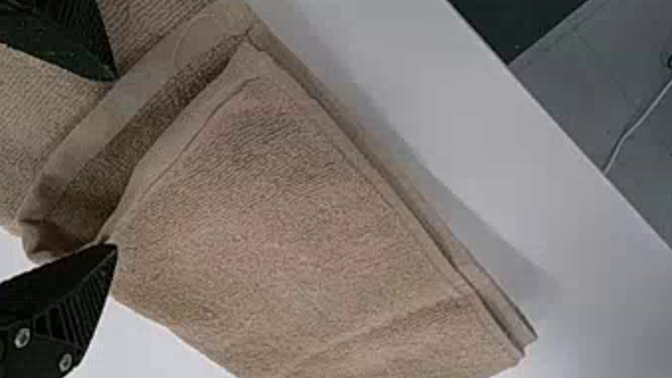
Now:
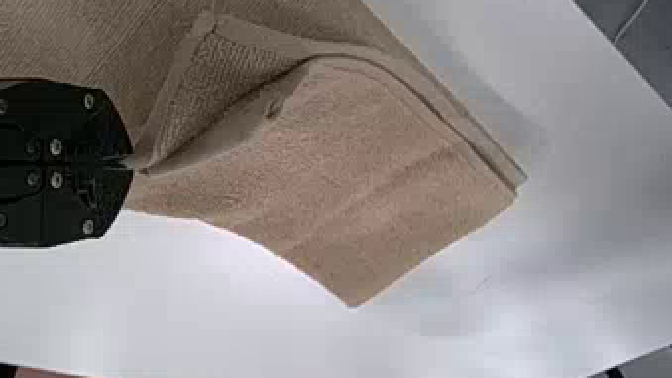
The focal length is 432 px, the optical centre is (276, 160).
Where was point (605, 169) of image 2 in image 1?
[616, 322]
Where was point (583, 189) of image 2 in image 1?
[591, 339]
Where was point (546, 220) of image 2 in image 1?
[548, 366]
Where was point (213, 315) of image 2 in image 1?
out of view
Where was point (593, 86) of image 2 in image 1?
[607, 241]
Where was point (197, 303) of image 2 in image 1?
out of view
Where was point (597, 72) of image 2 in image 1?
[612, 228]
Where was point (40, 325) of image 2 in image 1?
out of view
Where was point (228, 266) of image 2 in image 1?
out of view
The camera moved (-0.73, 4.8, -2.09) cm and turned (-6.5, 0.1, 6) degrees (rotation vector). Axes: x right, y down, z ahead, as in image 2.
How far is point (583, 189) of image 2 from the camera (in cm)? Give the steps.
In image 1: (591, 339)
Lens distortion: small
Without the rotation = (591, 339) rotated by (6.5, -0.1, -6) degrees = (593, 252)
Disparity in y = 252 - 189 = 63 px
Pixels from centre = 252 - 160 = 92 px
Depth = (focal length · move down - pixels from centre · move ahead) / disparity = (432 · 4.8 - 92 · (-2.09)) / 63 = (2073.6 - (-192.28)) / 63 = 2265.88 / 63 = 36.0 cm
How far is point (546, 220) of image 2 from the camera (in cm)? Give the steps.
In image 1: (548, 366)
Lens distortion: small
Without the rotation = (548, 366) rotated by (6.5, -0.1, -6) degrees = (552, 281)
Disparity in y = 281 - 220 = 61 px
Pixels from centre = 281 - 160 = 121 px
Depth = (focal length · move down - pixels from centre · move ahead) / disparity = (432 · 4.8 - 121 · (-2.09)) / 61 = (2073.6 - (-252.89)) / 61 = 2326.49 / 61 = 38.1 cm
